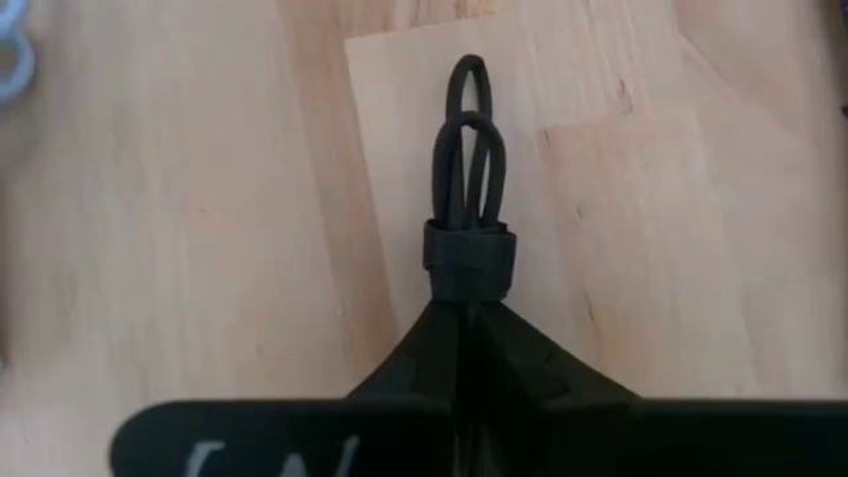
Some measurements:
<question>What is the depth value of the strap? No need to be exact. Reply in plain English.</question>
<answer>The camera sees the strap at a depth of 99 mm.</answer>
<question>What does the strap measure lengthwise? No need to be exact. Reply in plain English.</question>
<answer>Measured along its longest side, the strap is about 64 mm.</answer>
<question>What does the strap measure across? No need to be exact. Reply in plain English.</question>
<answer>Side to side, the width of the strap is about 18 mm.</answer>
